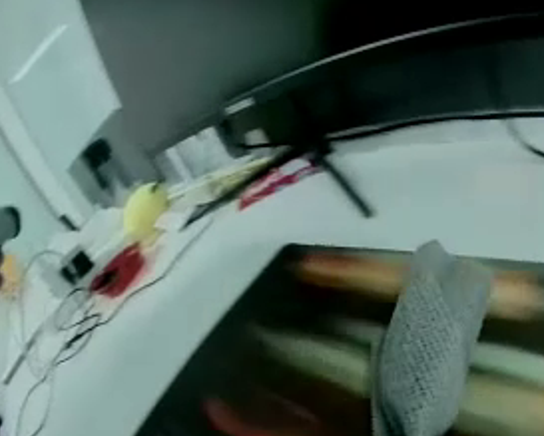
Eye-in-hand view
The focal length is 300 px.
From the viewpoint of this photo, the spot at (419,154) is 24.5cm away.
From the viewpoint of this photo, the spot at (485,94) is 28.3cm away.
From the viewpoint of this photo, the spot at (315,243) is 23.0cm away.
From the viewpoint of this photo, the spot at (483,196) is 16.3cm away.
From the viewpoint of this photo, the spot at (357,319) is 15.2cm away.
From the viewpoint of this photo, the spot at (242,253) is 28.8cm away.
